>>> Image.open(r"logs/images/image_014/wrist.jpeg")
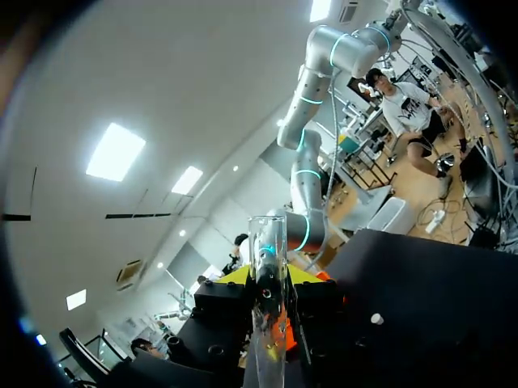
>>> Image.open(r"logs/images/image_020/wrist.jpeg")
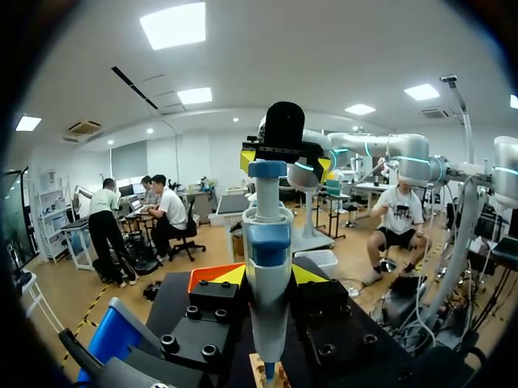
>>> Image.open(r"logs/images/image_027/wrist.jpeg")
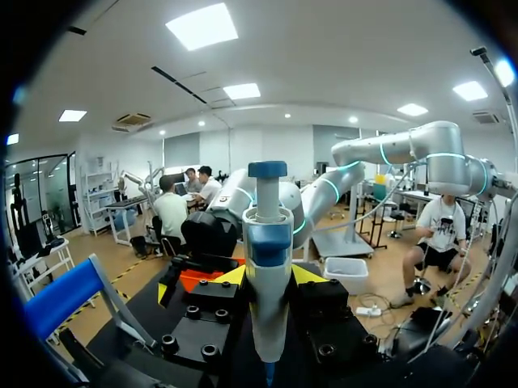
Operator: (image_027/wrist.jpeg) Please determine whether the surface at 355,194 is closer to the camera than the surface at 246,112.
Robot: yep
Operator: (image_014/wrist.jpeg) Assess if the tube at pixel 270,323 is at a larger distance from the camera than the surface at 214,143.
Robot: nope
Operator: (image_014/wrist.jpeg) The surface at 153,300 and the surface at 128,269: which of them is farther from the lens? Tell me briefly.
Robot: The surface at 153,300 lies farther out.
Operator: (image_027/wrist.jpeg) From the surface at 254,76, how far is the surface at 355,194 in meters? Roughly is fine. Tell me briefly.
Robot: 2.3 m or so.
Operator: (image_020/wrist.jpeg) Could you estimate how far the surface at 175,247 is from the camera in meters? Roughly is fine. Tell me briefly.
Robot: About 2.4 m.
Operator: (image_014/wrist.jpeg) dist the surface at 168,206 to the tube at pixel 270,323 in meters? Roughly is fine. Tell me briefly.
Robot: ~3.5 m
